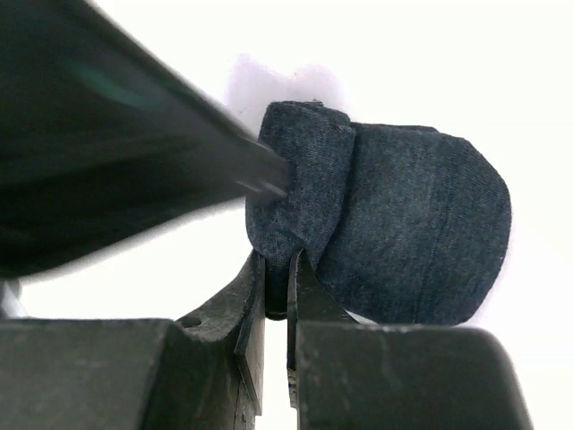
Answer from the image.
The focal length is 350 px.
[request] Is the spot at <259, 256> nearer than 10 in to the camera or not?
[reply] yep
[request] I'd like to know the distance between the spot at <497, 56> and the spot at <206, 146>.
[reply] approx. 4.2 in
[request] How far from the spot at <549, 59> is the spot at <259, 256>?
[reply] approx. 4.7 in
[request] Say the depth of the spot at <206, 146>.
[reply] approx. 3.8 in
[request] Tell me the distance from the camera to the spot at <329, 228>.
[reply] approx. 5.4 in
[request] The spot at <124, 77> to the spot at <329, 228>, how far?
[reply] approx. 3.4 in
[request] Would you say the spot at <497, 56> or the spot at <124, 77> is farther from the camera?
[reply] the spot at <497, 56>
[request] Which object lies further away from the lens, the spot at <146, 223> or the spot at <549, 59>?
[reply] the spot at <549, 59>
